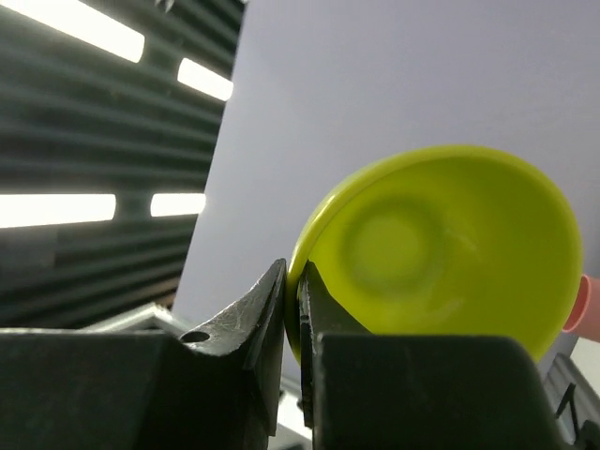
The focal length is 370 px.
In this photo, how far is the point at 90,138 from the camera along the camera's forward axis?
2.114 metres

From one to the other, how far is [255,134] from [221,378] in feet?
2.910

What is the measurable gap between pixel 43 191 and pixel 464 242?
2350mm

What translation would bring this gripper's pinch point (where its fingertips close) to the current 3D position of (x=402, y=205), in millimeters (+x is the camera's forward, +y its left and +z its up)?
(26, -50, 27)

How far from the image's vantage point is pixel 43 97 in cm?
182.3

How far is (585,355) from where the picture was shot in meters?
0.599

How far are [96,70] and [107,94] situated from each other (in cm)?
14.0

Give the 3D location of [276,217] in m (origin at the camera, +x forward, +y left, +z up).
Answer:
(0.892, 0.076, 0.015)

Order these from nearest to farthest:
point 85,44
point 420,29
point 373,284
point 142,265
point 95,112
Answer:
1. point 373,284
2. point 420,29
3. point 85,44
4. point 95,112
5. point 142,265

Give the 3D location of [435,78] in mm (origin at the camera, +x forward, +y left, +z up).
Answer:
(743, -259, 294)

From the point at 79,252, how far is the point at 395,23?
7.486 ft

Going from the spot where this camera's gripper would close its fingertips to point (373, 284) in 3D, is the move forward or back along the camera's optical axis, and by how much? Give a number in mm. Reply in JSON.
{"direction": "forward", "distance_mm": 38}

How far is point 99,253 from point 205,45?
5.318 ft

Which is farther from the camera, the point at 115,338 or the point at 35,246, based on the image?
the point at 35,246

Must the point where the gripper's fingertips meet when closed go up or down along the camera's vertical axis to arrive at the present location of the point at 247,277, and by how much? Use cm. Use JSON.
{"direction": "down", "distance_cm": 11.8}

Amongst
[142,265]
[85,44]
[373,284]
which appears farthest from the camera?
[142,265]

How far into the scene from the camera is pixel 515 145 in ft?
2.306

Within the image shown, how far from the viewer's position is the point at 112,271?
2579 millimetres

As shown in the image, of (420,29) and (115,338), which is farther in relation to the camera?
(420,29)

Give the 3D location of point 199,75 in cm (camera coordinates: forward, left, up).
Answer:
(264.1, 78.1, 106.3)

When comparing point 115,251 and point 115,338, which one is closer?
point 115,338

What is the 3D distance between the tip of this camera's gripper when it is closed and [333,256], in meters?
0.033

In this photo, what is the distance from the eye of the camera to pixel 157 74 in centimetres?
237.0

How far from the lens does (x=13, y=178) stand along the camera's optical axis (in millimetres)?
1820

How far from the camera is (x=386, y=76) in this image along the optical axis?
2.546ft

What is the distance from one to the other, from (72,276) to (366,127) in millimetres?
2242

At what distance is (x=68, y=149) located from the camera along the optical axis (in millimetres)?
2023
